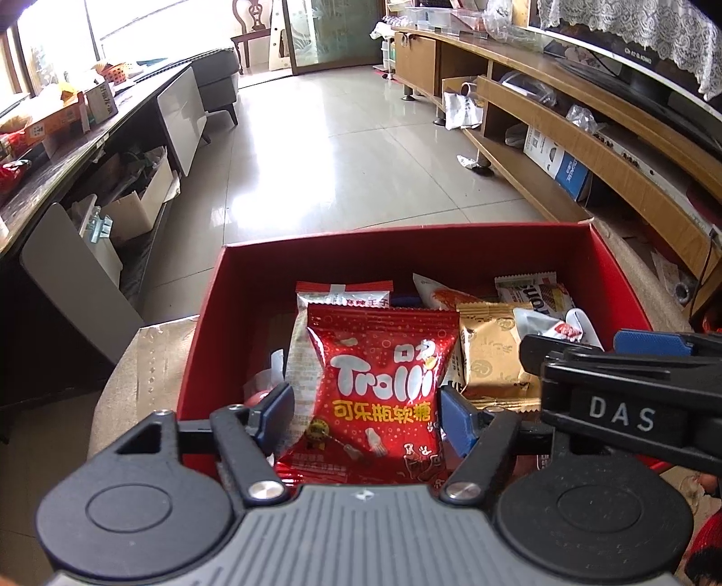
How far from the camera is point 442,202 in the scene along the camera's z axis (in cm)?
80.2

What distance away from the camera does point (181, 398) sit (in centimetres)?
15.0

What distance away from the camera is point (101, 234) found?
0.406m

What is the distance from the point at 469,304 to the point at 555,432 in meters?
0.132

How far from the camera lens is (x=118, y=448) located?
0.064 metres

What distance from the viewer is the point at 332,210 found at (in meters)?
0.809

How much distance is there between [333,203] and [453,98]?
20.08 inches

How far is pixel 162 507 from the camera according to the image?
0.048m

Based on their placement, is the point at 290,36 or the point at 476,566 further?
the point at 290,36

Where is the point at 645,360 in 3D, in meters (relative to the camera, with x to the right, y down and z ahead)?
(0.085, 0.014, 0.075)

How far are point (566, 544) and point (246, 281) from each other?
238 millimetres

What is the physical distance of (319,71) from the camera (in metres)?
1.915

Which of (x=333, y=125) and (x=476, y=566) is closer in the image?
(x=476, y=566)

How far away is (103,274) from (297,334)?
374mm

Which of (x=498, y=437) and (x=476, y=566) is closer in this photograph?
(x=476, y=566)

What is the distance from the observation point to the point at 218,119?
138.0 centimetres

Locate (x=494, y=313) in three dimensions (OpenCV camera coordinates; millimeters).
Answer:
(81, 0, 200)

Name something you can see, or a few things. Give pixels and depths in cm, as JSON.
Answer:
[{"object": "red cardboard box", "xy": [325, 266], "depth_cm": 23.3}, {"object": "shiny red Trolli gummy packet", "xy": [377, 388], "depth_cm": 14.9}]
